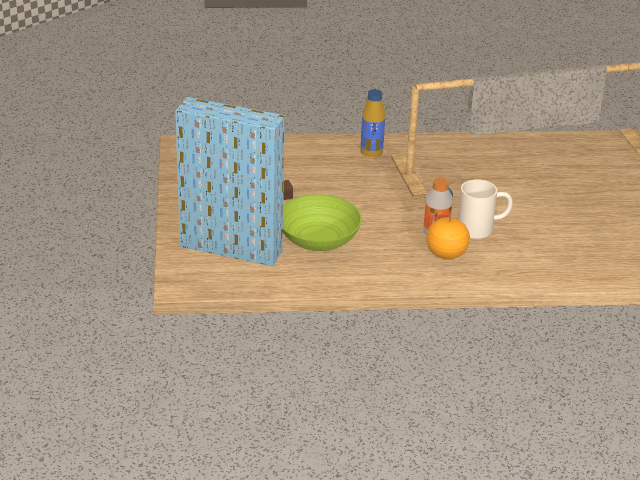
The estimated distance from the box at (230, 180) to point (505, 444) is 4.0ft.
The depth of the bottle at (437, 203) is 8.8ft.
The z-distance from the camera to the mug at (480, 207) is 8.8ft.
